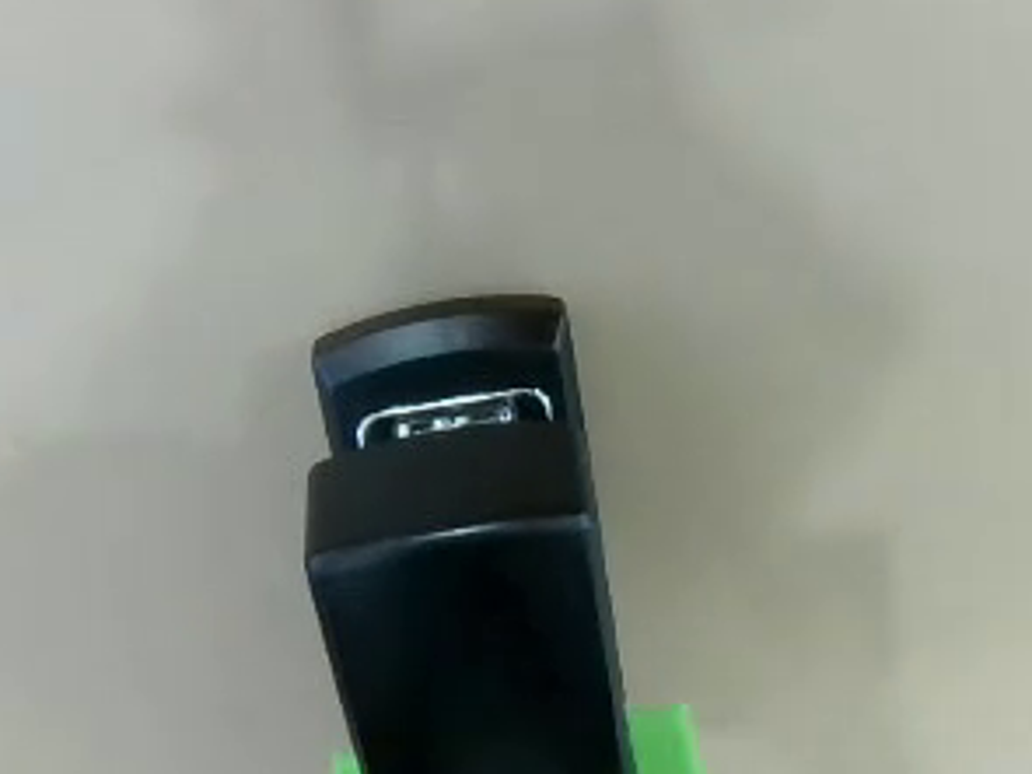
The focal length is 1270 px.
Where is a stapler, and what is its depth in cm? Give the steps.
Location: (474, 705)
Edge pixels: (353, 754), (622, 710)
Size in pixels = sqrt((622 - 353)^2 + (754 - 710)^2) = 273 px
Real size: about 2.6 cm
Distance = focal length * real size / size in pixels = 1270 * 2.6 / 273 = 12.1 cm
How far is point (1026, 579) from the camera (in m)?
0.18
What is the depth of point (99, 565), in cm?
17.0
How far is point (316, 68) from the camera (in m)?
0.15
